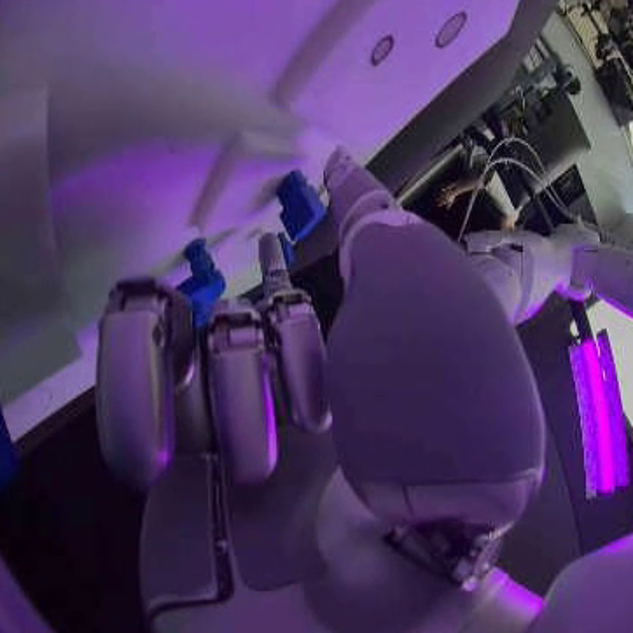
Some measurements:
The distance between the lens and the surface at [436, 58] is 0.09 meters.
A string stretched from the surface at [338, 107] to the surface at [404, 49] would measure 0.04 meters.
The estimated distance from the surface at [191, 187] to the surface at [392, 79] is 0.11 meters.
